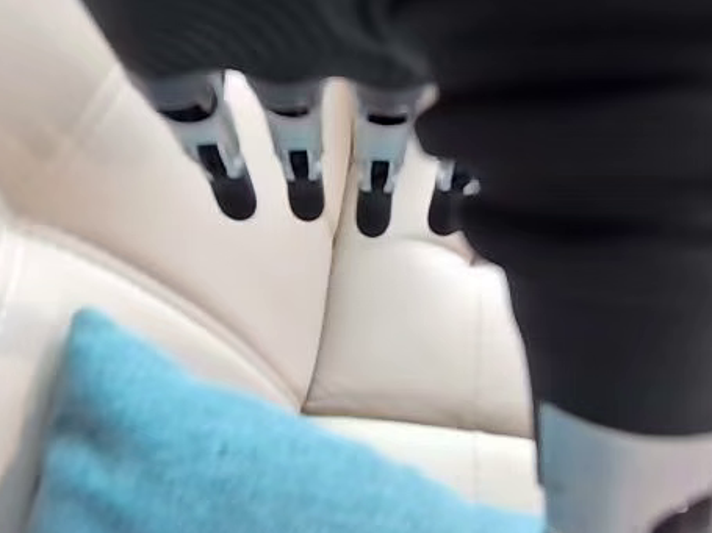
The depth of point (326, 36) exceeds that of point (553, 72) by 3cm.
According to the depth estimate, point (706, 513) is 6cm from the camera.
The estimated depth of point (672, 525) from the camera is 6cm.
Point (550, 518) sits 7cm from the camera.
